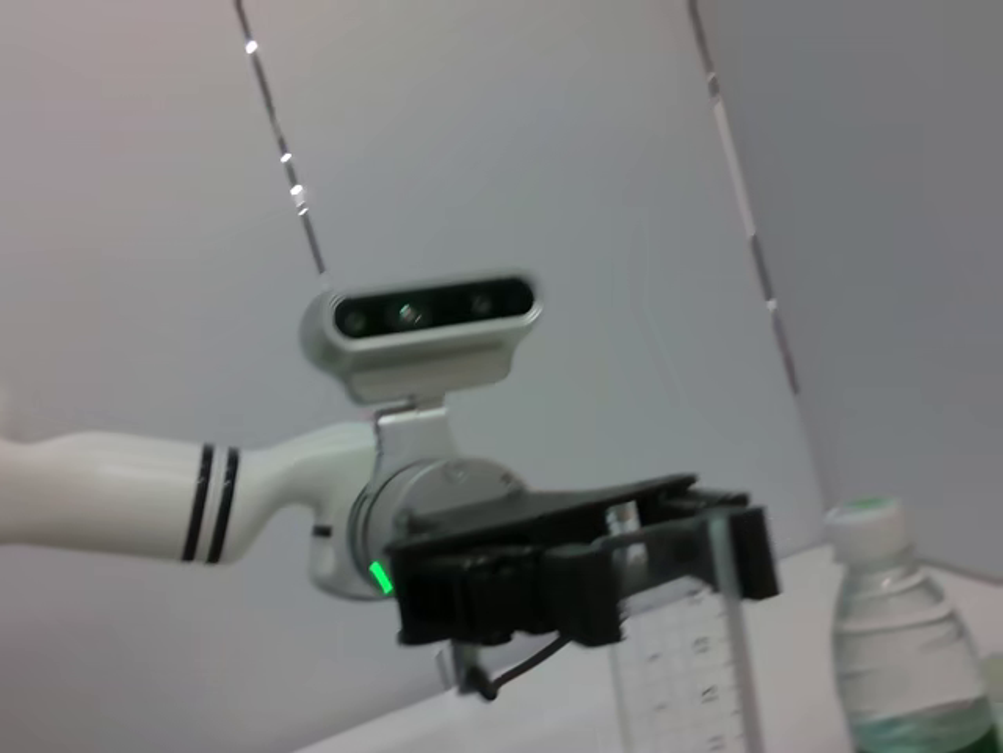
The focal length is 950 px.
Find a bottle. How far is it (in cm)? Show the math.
Location: (894, 629)
Edges: (834, 650), (961, 618)
Size in the image = √((961 - 834)² + (650 - 618)²) = 131 px
Physical size ≈ 5.4 cm
Distance = focal length · physical size / size in the image = 950 · 5.4 / 131 = 39.2 cm
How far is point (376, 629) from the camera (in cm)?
86.1
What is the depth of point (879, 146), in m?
0.71
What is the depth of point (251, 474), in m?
0.48
